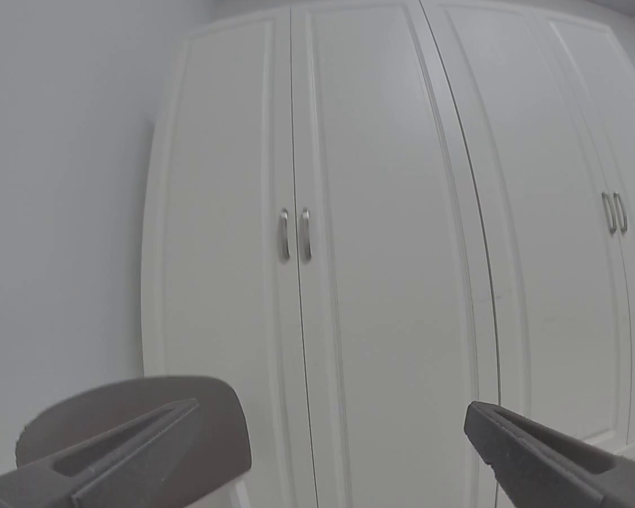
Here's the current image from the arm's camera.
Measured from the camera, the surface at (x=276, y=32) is 0.731 m away.
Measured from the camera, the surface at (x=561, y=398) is 0.475 m away.
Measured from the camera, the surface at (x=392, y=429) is 0.519 m away.
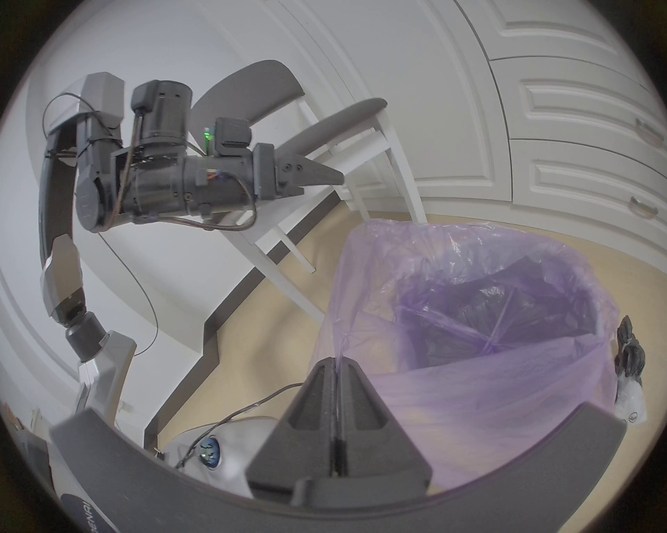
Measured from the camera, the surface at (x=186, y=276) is 0.805 m away.
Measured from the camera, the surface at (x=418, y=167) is 0.511 m away.
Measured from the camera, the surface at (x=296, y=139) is 0.237 m away.
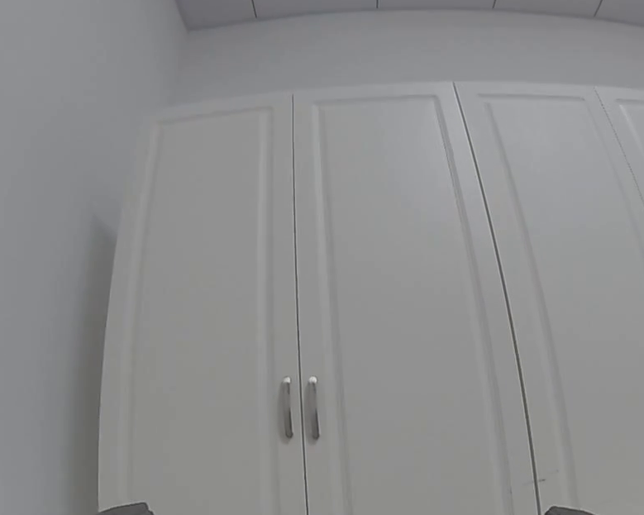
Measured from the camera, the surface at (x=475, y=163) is 0.902 m away.
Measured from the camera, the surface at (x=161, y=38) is 1.728 m away.
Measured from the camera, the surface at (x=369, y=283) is 0.802 m away.
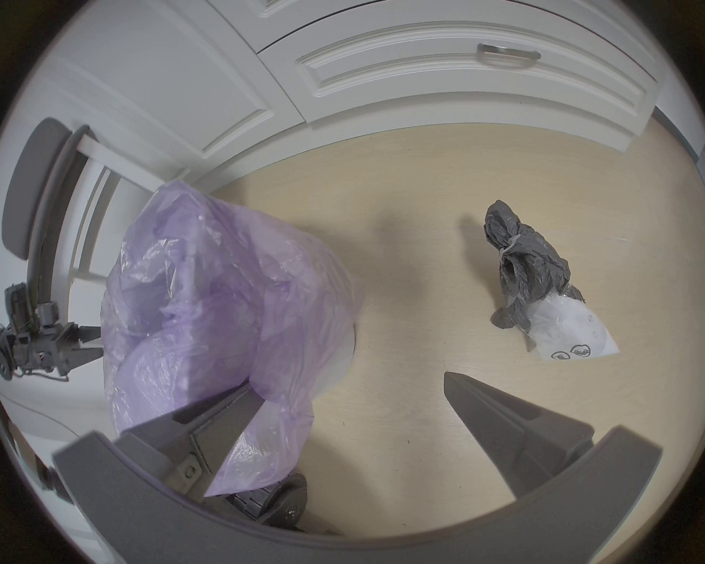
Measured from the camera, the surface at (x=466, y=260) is 0.246 m away.
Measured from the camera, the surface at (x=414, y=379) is 0.236 m away.
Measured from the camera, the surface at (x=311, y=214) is 0.371 m away.
